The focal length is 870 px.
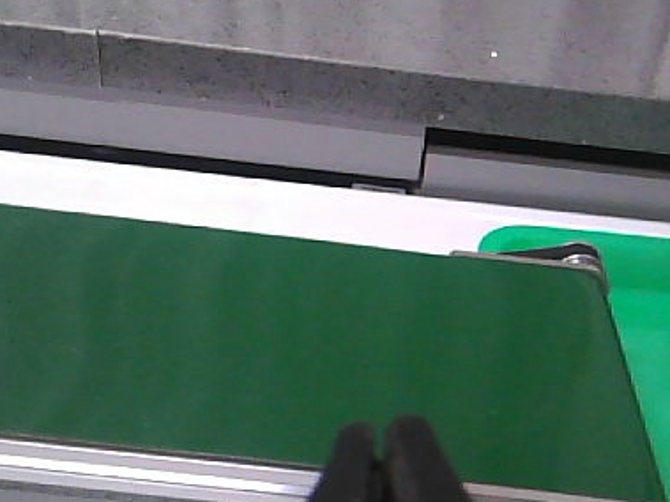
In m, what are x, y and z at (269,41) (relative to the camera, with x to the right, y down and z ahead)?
(-0.043, -0.140, 0.585)

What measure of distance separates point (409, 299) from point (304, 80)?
23.1 centimetres

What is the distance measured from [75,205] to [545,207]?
0.32 meters

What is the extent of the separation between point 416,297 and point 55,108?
333 mm

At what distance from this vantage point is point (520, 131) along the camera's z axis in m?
0.58

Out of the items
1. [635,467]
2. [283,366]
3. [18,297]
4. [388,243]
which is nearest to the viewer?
[635,467]

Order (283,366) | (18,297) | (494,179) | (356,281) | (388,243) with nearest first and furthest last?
1. (283,366)
2. (18,297)
3. (356,281)
4. (388,243)
5. (494,179)

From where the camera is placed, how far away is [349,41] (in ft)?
1.98

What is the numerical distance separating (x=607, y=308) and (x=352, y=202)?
24.3 centimetres

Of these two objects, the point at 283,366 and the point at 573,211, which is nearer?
the point at 283,366

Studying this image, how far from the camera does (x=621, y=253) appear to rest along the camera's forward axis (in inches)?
20.61

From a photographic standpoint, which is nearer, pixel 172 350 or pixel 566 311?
pixel 172 350

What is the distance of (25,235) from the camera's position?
1.361 ft

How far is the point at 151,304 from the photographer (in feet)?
1.24

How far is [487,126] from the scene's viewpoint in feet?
1.91

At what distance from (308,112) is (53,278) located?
0.818 feet

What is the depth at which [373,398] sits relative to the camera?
34.0 centimetres

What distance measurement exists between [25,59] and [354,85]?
0.21 meters

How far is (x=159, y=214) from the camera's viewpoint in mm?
574

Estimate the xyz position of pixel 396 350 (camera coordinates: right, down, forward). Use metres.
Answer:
(0.026, 0.042, 0.365)

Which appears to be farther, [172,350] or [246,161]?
[246,161]

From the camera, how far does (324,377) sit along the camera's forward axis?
34.7cm

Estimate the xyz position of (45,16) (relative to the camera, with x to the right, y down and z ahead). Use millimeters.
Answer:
(-190, -154, 586)
